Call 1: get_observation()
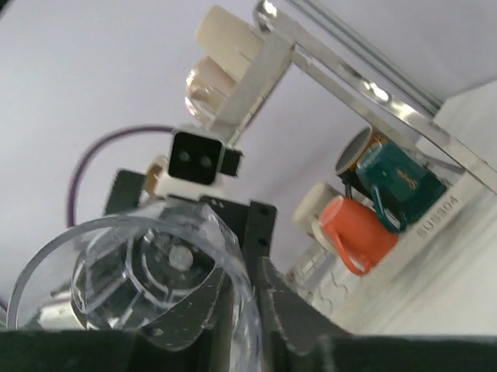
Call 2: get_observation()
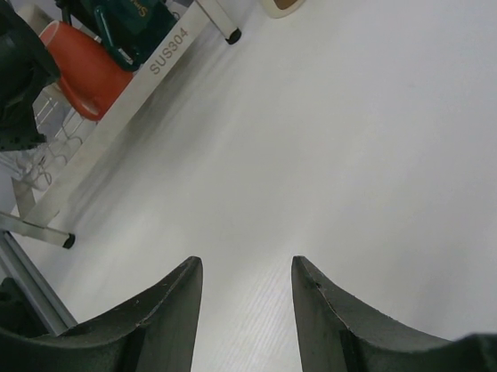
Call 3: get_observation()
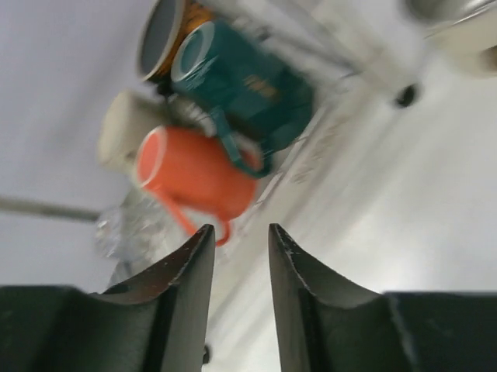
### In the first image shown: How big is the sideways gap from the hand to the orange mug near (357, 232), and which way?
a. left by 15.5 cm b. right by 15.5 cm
b.

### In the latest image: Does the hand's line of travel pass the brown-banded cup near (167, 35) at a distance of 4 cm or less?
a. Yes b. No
b.

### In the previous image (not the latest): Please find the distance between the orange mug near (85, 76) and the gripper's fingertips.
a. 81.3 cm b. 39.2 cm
b.

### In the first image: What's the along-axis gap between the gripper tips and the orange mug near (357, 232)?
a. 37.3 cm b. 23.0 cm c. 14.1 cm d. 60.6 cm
b.

